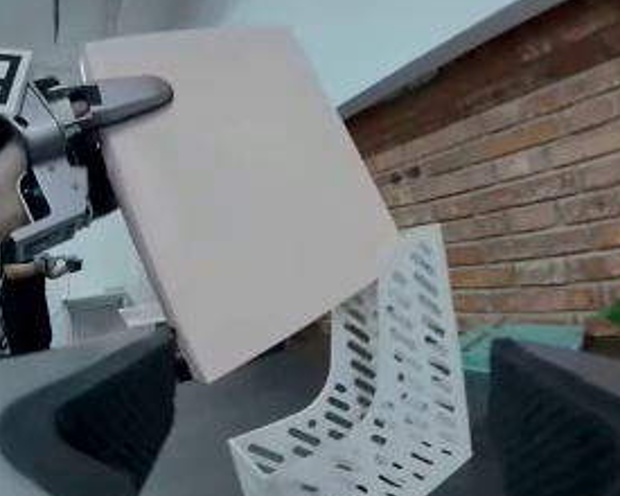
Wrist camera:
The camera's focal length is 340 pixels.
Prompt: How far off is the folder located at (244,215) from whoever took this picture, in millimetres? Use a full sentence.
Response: In this image, the depth of the folder located at (244,215) is roughly 296 millimetres.

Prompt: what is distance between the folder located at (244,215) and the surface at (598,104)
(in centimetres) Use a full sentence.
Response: Going straight from the folder located at (244,215) to the surface at (598,104) covers 68.0 centimetres.

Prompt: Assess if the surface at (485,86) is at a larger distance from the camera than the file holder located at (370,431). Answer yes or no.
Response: yes

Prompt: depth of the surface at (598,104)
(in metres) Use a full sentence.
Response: The surface at (598,104) lies at roughly 0.484 metres from the camera.

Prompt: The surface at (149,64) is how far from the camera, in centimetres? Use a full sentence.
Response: The estimated depth of the surface at (149,64) from the camera is 27.6 centimetres.

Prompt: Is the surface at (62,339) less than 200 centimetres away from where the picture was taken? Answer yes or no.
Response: no

